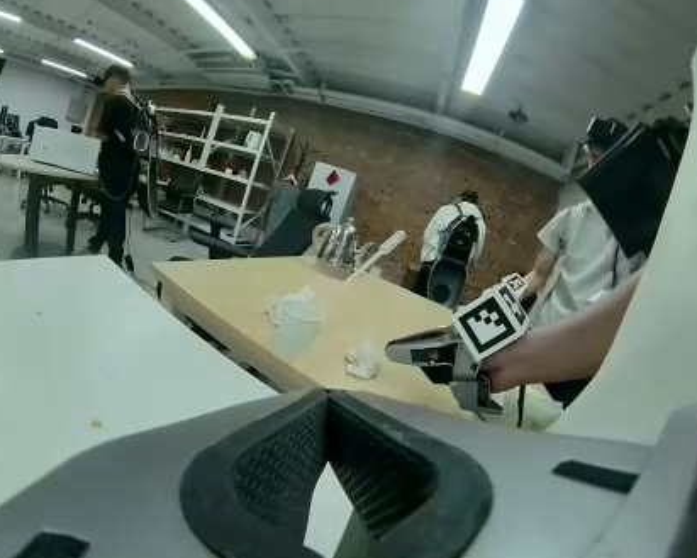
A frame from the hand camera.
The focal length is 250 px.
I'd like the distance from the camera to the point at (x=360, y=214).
That's 352.5 cm.
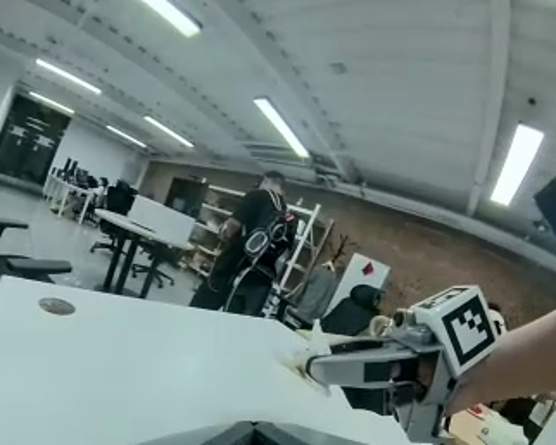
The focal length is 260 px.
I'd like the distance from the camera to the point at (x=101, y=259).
That's 312.4 cm.
